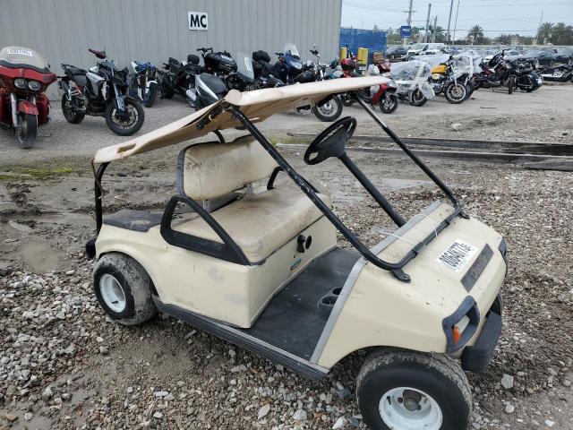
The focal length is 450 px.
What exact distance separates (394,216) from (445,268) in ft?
2.04

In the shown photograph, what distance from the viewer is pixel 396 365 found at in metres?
1.88

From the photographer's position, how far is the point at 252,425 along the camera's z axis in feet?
7.08

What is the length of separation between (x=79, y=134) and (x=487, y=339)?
7.25 meters

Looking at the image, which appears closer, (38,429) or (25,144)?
(38,429)

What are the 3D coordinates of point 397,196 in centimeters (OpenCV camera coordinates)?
(124, -21, 509)

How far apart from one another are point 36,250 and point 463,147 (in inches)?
248

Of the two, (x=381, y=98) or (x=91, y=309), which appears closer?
(x=91, y=309)

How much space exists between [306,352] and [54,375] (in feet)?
4.55

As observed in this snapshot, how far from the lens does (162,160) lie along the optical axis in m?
6.25

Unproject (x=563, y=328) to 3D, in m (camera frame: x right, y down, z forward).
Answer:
(1.73, 0.71, 2.83)

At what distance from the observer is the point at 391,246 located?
2066mm

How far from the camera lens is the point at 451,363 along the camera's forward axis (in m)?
1.89

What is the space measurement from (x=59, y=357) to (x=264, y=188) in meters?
1.73

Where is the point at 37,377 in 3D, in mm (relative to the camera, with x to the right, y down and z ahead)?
(-1325, 863, 2404)

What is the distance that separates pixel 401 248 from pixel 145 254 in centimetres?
143

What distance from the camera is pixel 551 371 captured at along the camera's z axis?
2.47 m

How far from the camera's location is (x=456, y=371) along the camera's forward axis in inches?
73.0

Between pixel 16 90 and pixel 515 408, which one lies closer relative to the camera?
pixel 515 408

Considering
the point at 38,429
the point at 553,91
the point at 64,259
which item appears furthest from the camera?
the point at 553,91

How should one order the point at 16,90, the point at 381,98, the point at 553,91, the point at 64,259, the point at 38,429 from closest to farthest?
1. the point at 38,429
2. the point at 64,259
3. the point at 16,90
4. the point at 381,98
5. the point at 553,91

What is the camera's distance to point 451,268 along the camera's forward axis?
2043 mm

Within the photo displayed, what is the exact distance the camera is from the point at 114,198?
4.82 metres
